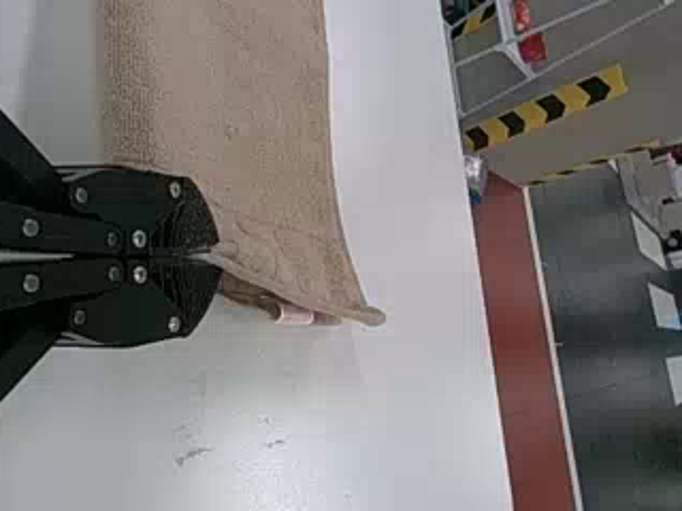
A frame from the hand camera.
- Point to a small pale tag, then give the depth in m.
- column 293, row 316, 0.269 m
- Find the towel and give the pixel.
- column 226, row 118
